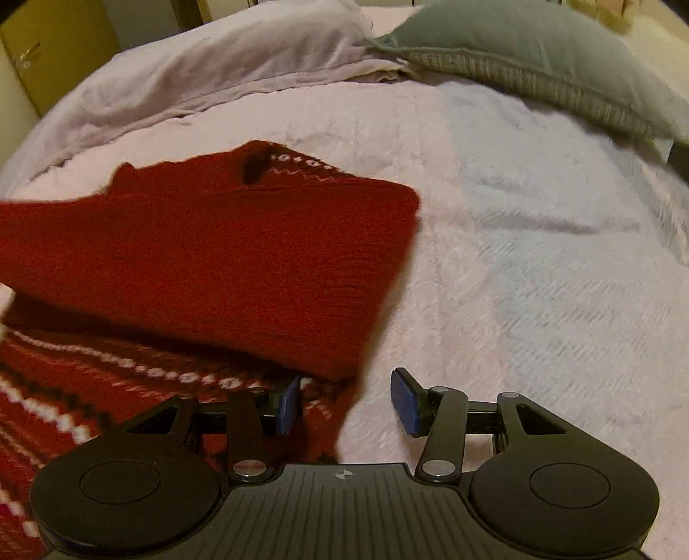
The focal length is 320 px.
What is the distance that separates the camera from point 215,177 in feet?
0.824

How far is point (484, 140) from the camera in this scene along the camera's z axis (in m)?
0.294

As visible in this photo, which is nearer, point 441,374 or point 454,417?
point 454,417

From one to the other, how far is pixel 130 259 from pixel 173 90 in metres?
0.375

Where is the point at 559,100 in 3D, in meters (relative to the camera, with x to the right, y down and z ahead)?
(0.279, -0.259, 0.295)

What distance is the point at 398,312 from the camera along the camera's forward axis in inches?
8.05

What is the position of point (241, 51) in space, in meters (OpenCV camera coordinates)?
(-0.153, -0.358, 0.351)

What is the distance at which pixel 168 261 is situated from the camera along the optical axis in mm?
179

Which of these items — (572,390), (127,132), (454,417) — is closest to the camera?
(454,417)

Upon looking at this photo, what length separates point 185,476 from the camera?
5.1 cm

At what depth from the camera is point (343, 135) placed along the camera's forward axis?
31.8 centimetres

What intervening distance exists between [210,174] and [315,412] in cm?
22.0

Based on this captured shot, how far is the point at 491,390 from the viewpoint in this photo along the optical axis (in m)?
0.170

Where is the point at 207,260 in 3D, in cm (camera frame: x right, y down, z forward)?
(-8.7, -2.3, 18.6)

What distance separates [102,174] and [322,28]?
0.397 m

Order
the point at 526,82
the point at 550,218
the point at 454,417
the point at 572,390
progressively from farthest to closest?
the point at 526,82 > the point at 550,218 > the point at 572,390 > the point at 454,417

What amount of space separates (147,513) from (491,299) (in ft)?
0.698

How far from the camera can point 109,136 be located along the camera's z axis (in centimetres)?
41.0

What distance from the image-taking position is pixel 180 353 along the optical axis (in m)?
0.182

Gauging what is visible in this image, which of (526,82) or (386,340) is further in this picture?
(526,82)

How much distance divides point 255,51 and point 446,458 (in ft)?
1.684

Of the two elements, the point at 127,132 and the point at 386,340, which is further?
the point at 127,132
